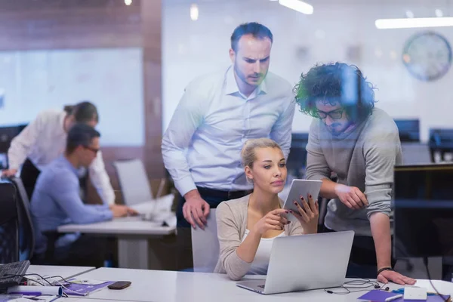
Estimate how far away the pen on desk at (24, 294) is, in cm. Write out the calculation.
Opposite edges: (8, 293), (41, 293)
True size ≈ 13.7 cm
Size in pixels = 41 - 8 = 33 px
Focal length ≈ 600 px
Distance = focal length × true size / size in pixels = 600 × 13.7 / 33 = 249.1 cm
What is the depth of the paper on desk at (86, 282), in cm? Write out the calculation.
Opposite edges: (67, 280), (105, 282)
True size ≈ 16.8 cm
Size in pixels = √((105 - 67)² + (282 - 280)²) = 38 px
Distance = focal length × true size / size in pixels = 600 × 16.8 / 38 = 265.3 cm
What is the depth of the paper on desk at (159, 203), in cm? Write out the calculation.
Opposite edges: (131, 207), (173, 195)
True size ≈ 37.5 cm
Size in pixels = √((173 - 131)² + (207 - 195)²) = 44 px
Distance = focal length × true size / size in pixels = 600 × 37.5 / 44 = 511.4 cm
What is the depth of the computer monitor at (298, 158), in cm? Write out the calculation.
Opposite edges: (298, 132), (295, 178)
True size ≈ 28.1 cm
Size in pixels = √((298 - 295)² + (178 - 132)²) = 46 px
Distance = focal length × true size / size in pixels = 600 × 28.1 / 46 = 366.5 cm
